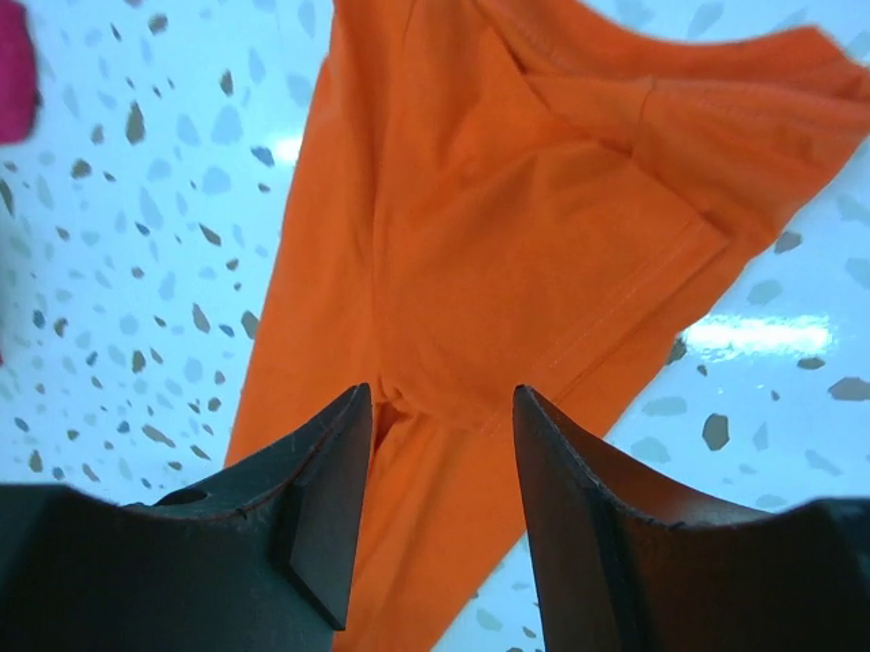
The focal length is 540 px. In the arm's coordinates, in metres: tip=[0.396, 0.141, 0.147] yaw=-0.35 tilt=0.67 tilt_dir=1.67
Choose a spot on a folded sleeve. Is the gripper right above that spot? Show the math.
Folded sleeve: pixel (544, 245)
Going straight down, the gripper lands at: (527, 302)
Gap right in the picture ~ 0.008 m
Gap up in the picture ~ 0.028 m
Picture right, in the arm's axes = (cos(yaw), sin(yaw)) = (cos(-0.35), sin(-0.35)) = (0.939, -0.343)
Picture up, in the arm's axes = (-sin(yaw), cos(yaw)) = (0.343, 0.939)
Move = gap right * picture right + gap up * picture up = 0.008 * (0.939, -0.343) + 0.028 * (0.343, 0.939) = (0.017, 0.024) m
New position = tip + move = (0.396, 0.141) + (0.017, 0.024) = (0.413, 0.165) m
Length of the move = sqrt(0.017**2 + 0.024**2) = 0.029 m
Lined up (within 0.02 m)? 0.029 >= 0.02, so no
